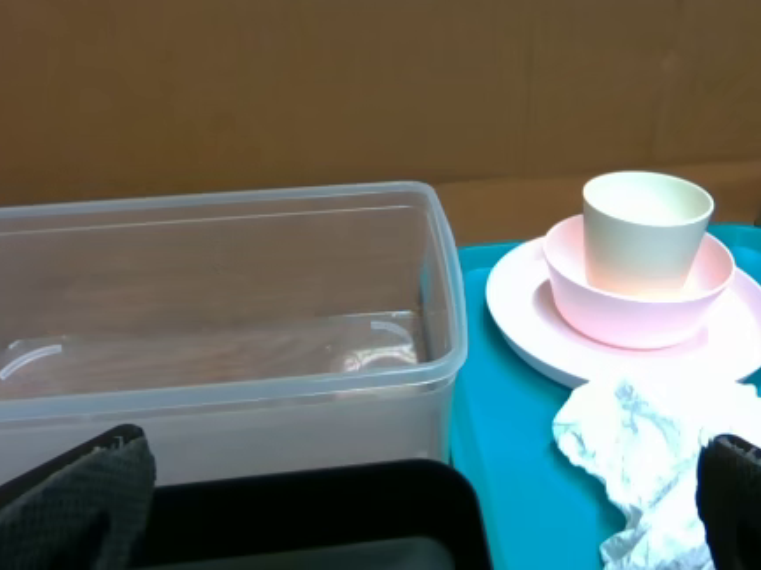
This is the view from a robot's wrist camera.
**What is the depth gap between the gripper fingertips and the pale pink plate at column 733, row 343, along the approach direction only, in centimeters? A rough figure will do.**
Around 22 centimeters to go.

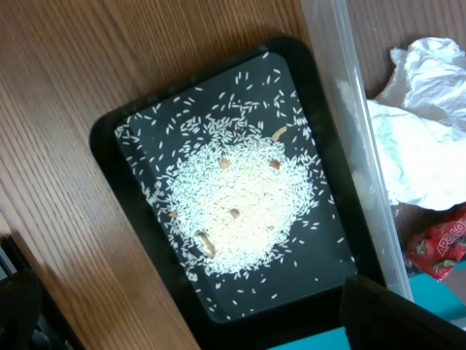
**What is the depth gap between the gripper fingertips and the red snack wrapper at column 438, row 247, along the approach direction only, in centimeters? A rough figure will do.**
Around 15 centimeters to go.

